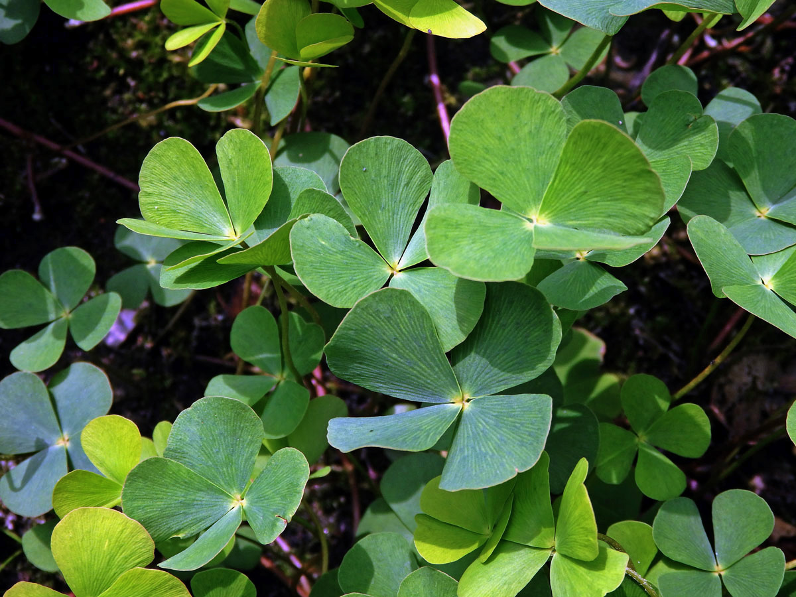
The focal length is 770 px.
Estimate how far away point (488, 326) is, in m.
0.096
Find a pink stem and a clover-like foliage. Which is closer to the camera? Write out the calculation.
Pink stem: pixel (438, 88), depth ≈ 14.5 cm
Clover-like foliage: pixel (538, 188), depth ≈ 9.3 cm
Compare the depths: 9.3 < 14.5
Answer: clover-like foliage
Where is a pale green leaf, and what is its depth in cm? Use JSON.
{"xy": [393, 349], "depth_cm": 9.5}
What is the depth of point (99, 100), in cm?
15.3
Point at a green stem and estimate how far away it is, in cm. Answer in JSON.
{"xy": [284, 322], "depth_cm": 11.3}
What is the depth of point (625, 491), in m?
0.123
